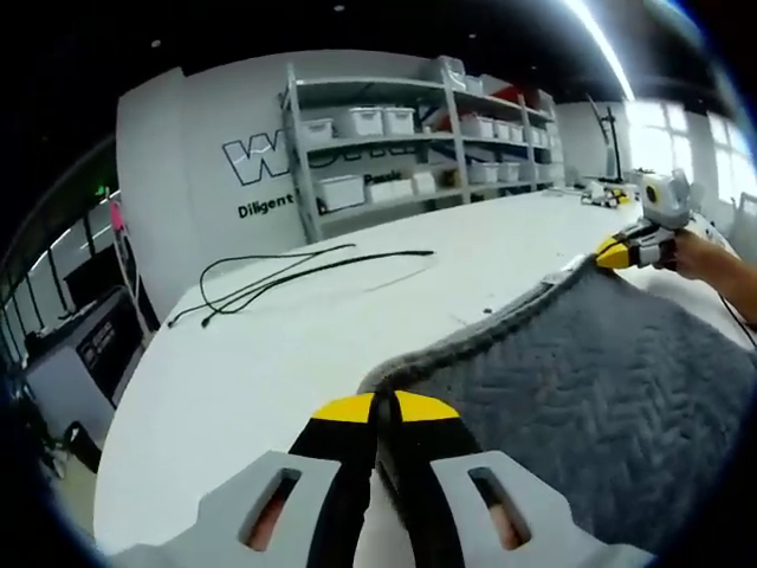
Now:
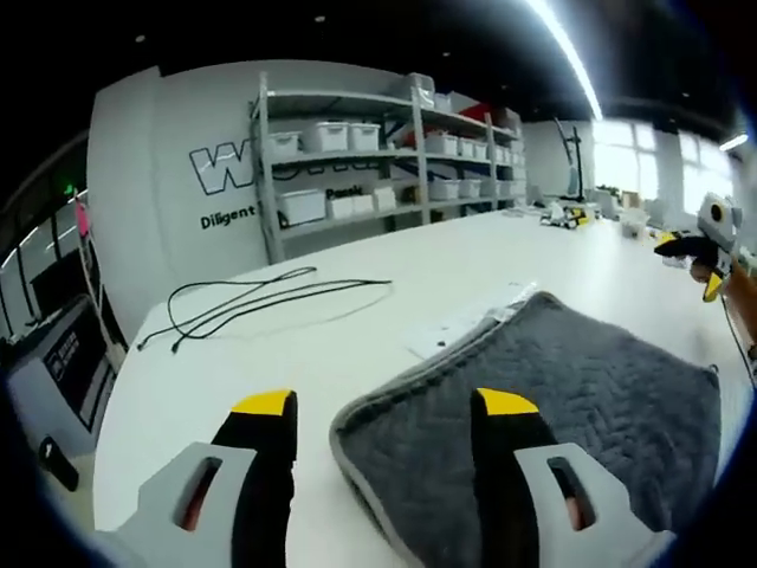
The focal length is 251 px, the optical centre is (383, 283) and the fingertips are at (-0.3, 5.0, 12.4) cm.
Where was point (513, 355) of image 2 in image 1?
[567, 322]
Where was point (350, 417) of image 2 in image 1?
[384, 379]
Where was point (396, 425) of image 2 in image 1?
[438, 393]
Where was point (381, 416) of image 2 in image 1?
[420, 383]
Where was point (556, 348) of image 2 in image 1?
[610, 317]
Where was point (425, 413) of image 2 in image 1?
[471, 381]
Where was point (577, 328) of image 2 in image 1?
[629, 298]
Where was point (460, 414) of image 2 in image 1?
[509, 384]
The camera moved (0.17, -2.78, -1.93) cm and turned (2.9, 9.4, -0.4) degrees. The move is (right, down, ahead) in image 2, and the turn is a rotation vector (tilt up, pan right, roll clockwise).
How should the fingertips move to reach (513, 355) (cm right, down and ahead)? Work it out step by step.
In image 1: (567, 322)
Lens distortion: too large to triangulate
Depth by eye ≈ 22.6 cm
Right of the camera ≈ 13.5 cm
Down from the camera ≈ 7.5 cm
Offset = (right, down, depth) − fingertips = (13.5, 7.5, 22.6) − (-0.3, 5.0, 12.4) = (13.8, 2.5, 10.2) cm
Would the fingertips close on that exact spot? no
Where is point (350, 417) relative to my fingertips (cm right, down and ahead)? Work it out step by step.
In image 1: (384, 379)
Lens distortion: too large to triangulate
Depth by eye ≈ 14.4 cm
Right of the camera ≈ -2.1 cm
Down from the camera ≈ 8.6 cm
Offset = (right, down, depth) − fingertips = (-2.1, 8.6, 14.4) − (-0.3, 5.0, 12.4) = (-1.8, 3.6, 2.0) cm
Would the fingertips close on that exact spot? no
